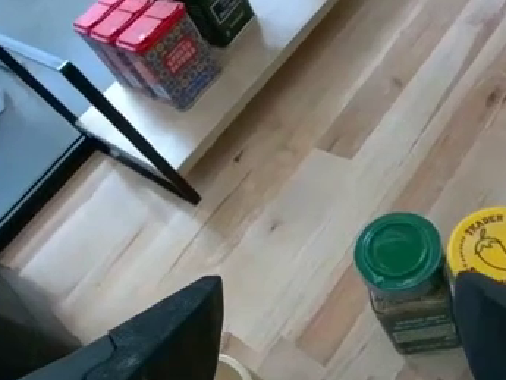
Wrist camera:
If a divider were set up midway between the green-lidded jar at x=398, y=247 and the yellow-lidded jar at x=502, y=245, which compartment would the yellow-lidded jar at x=502, y=245 end up in, from the camera's view: right or left?
right
Would the yellow-lidded jar at x=502, y=245 survive a crop that discards the right half of the image?
no
